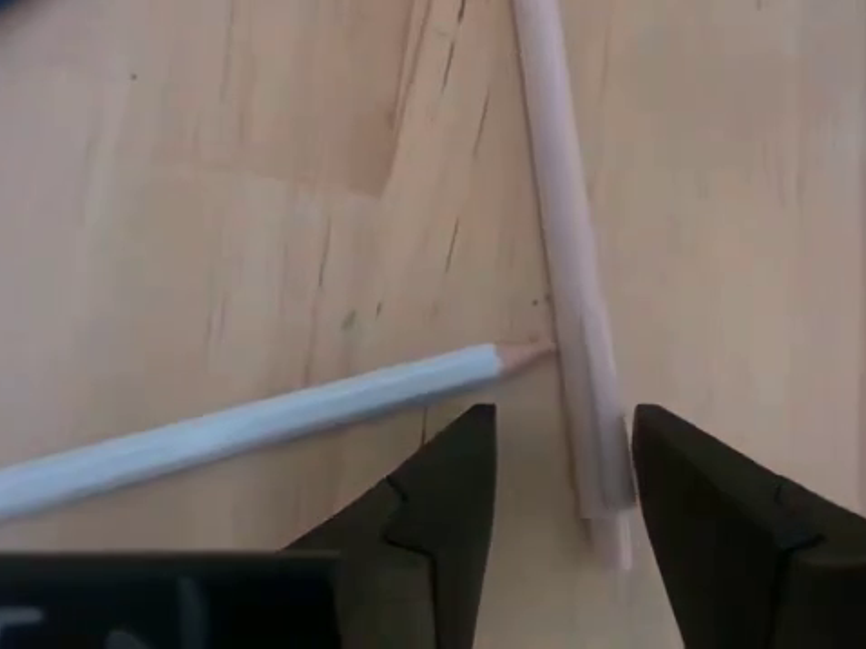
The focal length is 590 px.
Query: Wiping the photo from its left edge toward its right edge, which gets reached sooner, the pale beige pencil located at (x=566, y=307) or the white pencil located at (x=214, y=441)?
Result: The white pencil
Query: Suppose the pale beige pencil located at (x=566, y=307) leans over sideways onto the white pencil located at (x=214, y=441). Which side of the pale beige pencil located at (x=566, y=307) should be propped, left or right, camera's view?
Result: Left
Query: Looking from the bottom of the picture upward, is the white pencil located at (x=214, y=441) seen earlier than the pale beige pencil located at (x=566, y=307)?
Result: Yes
